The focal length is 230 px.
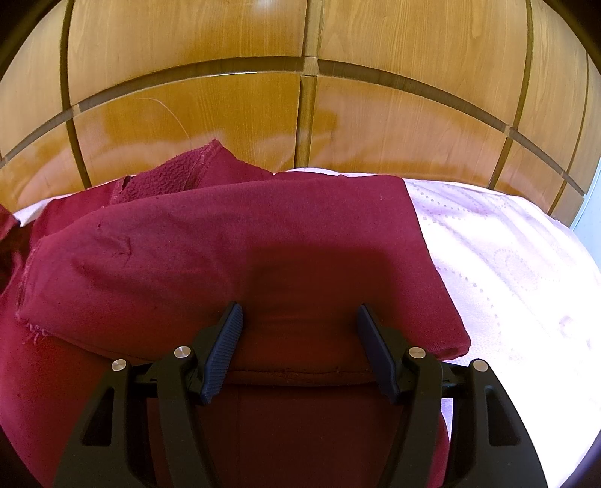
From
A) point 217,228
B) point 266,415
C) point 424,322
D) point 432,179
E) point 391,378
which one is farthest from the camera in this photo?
point 432,179

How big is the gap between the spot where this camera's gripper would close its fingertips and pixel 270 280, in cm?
2.7

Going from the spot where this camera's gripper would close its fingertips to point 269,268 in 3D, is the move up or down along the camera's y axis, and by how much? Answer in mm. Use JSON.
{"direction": "up", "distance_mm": 26}

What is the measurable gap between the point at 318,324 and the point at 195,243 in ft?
0.304

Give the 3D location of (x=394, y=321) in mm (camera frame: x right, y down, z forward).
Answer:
(51, 37, 113)

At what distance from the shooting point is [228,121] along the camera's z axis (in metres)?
0.264

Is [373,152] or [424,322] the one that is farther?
[373,152]

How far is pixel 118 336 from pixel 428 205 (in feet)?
0.987

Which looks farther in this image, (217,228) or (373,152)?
(373,152)

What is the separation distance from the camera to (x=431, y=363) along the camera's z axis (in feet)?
0.206

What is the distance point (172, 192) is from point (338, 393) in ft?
0.624

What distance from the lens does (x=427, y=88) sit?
0.751 feet

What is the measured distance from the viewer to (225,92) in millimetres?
234

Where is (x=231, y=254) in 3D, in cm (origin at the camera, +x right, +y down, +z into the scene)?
(-4.2, 0.2, 13.8)

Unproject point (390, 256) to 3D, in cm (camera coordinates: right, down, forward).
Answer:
(5.8, 0.3, 14.1)

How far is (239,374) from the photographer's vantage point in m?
0.094

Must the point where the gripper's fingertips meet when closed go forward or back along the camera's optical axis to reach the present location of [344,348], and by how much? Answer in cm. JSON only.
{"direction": "back", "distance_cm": 2.4}

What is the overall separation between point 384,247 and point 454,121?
0.973 feet

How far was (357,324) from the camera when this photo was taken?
113 mm

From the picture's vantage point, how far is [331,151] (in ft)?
1.008

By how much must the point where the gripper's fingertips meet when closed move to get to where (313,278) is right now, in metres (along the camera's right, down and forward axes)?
(0.006, -0.021, 0.002)

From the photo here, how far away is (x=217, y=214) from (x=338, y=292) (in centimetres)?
9.3

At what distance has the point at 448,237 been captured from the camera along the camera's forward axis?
181 mm

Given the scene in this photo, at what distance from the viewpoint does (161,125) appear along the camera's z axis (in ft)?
0.818

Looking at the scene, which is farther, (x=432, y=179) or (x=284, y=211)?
(x=432, y=179)

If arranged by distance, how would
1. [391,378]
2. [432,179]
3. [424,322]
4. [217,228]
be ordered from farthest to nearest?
1. [432,179]
2. [217,228]
3. [424,322]
4. [391,378]

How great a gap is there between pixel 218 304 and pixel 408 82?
0.339m
